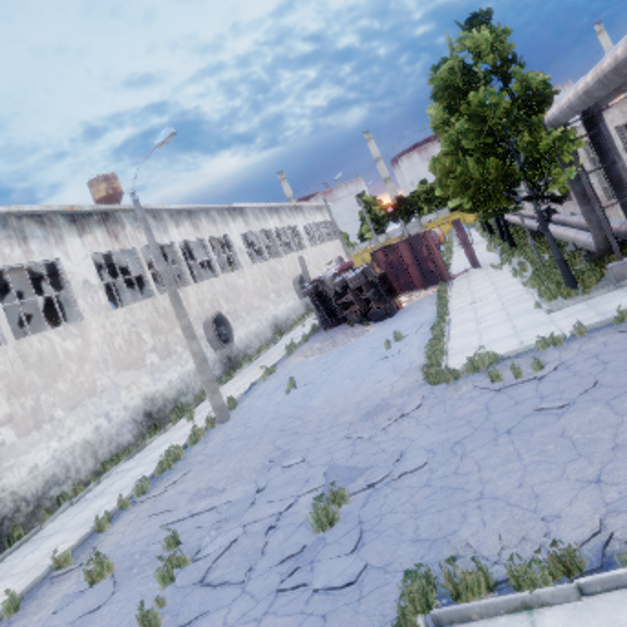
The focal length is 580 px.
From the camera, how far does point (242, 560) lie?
33.1 feet

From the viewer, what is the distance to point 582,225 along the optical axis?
960 inches

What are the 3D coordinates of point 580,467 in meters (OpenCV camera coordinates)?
(3.62, 2.02, 8.55)

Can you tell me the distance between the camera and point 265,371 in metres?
27.0

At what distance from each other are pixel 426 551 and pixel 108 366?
1805 centimetres

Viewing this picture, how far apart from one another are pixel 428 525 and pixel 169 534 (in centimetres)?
613

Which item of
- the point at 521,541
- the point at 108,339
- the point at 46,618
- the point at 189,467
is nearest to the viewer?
the point at 521,541

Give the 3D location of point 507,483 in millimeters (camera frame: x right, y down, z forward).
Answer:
(2747, 2350, 8944)

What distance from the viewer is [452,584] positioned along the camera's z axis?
6.86m

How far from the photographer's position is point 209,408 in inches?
1000

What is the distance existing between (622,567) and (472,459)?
392cm

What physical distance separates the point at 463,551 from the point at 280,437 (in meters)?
8.95

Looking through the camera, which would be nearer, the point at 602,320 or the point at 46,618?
the point at 46,618

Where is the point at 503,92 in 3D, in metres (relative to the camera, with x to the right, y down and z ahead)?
(5.80, -6.84, 17.38)

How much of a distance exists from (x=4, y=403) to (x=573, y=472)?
1628cm

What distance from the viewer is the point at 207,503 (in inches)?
529

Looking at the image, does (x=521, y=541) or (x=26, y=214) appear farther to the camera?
(x=26, y=214)

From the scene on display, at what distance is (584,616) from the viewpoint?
6000mm

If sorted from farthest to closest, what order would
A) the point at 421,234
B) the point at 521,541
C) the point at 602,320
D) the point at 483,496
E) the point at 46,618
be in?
the point at 421,234, the point at 602,320, the point at 46,618, the point at 483,496, the point at 521,541

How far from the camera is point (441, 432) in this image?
11.9 meters

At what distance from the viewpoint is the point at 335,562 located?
28.9 ft

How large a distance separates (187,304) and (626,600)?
27040 millimetres

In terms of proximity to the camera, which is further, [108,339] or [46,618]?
[108,339]
